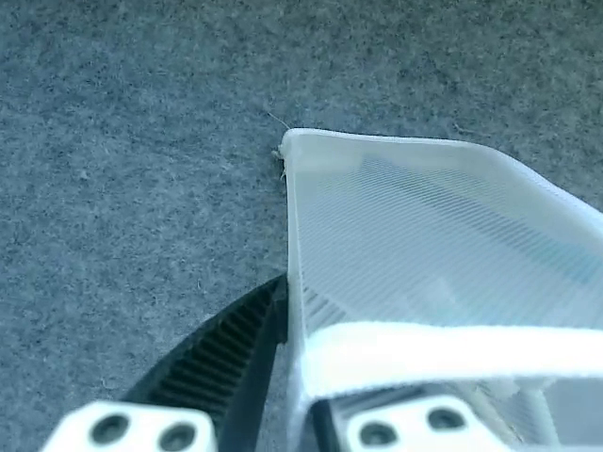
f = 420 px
Length of the straight line joining pixel [275, 89] and pixel [331, 354]? (Unit: cm) No need to be exact. Don't use digits.

Twenty-two centimetres

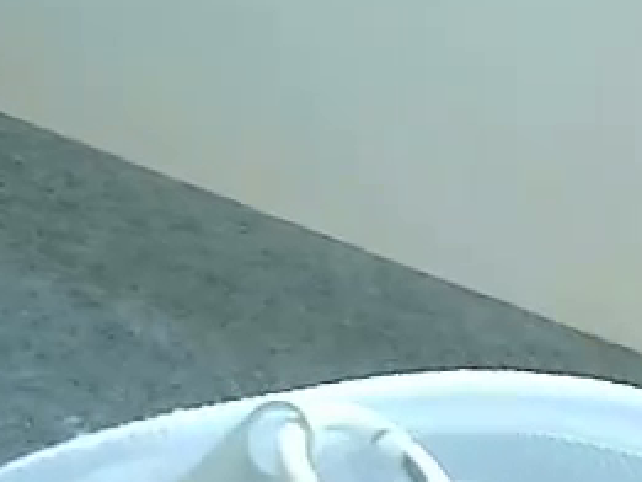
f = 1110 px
Length of the straight line joining pixel [52, 426] and pixel [380, 244]? (Unit: cm) No need to be exact. Don't use digits.

Twenty-one centimetres

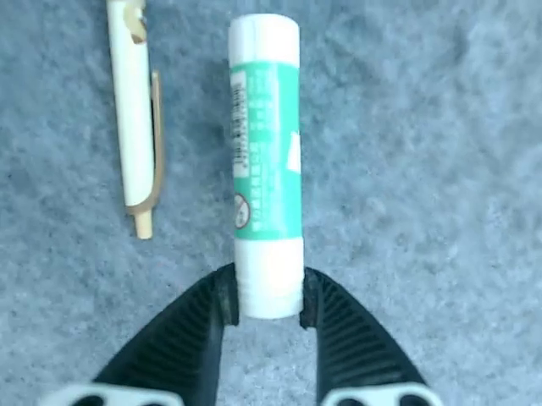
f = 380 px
Length of the straight line joining pixel [179, 36] and pixel [339, 230]? (Unit: cm) No need to be exact. Don't use digits.

Nine centimetres

